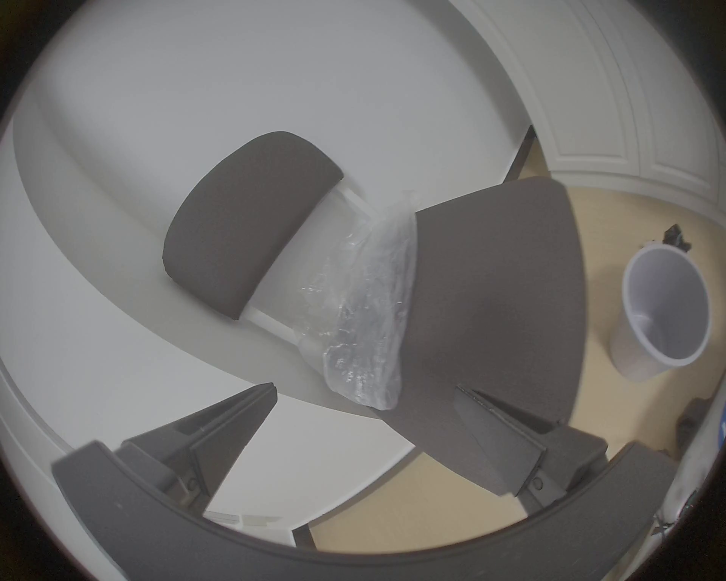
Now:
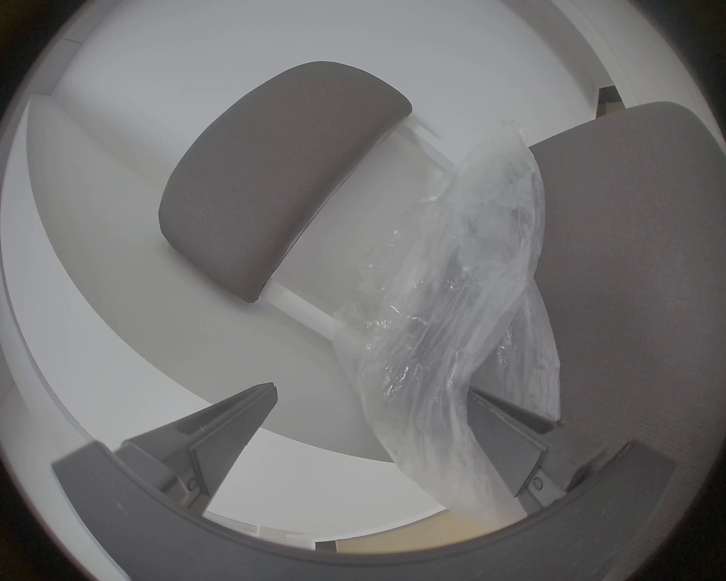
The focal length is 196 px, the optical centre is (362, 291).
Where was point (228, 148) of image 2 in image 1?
[216, 215]
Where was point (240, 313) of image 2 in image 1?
[232, 327]
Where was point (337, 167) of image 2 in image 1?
[289, 232]
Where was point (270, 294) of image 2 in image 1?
[248, 314]
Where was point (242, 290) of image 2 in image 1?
[231, 310]
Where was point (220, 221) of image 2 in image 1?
[216, 269]
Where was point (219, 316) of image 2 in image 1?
[222, 330]
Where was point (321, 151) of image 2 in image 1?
[279, 221]
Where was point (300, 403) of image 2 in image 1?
[275, 374]
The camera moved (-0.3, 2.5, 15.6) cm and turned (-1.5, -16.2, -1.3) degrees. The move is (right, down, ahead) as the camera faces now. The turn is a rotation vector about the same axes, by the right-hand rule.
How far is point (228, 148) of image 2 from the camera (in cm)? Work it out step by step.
Match in image 1: (216, 215)
Lens distortion: too large to triangulate
Estimated depth: about 16.8 cm
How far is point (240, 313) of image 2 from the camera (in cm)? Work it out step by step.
Match in image 1: (232, 327)
Lens distortion: too large to triangulate
Estimated depth: about 18.1 cm
